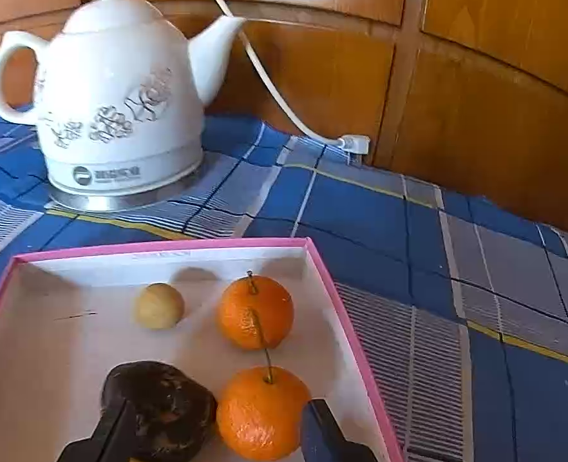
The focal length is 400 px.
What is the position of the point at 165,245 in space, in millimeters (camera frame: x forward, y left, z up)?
(226, 70, -8)

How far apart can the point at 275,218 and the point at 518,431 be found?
235mm

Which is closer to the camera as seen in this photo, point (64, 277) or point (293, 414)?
point (293, 414)

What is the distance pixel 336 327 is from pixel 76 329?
14.4cm

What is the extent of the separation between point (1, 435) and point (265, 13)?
44.4 cm

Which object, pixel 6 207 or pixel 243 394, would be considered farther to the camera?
pixel 6 207

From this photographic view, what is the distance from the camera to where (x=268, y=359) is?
0.628 feet

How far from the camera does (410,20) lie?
1.216 feet

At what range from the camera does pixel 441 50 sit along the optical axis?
380mm

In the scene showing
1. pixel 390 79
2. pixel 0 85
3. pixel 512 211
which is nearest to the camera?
pixel 0 85

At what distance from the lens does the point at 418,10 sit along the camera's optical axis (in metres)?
0.36

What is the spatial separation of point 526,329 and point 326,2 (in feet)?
1.19

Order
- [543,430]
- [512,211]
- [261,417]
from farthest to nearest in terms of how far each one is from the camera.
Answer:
[512,211], [543,430], [261,417]

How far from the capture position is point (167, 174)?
31.7 cm

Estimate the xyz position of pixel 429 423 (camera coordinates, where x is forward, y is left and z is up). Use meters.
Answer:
(0.187, -0.083, -0.099)

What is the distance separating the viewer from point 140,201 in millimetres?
309

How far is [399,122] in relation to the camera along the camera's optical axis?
0.44 metres

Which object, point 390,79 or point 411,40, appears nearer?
point 411,40

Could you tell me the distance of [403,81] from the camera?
0.41 metres

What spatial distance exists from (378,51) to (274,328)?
33.9 cm

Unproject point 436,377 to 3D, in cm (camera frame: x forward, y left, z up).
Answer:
(21.4, -9.4, -8.3)

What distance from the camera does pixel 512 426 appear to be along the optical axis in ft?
0.63

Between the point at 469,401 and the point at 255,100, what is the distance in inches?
15.05
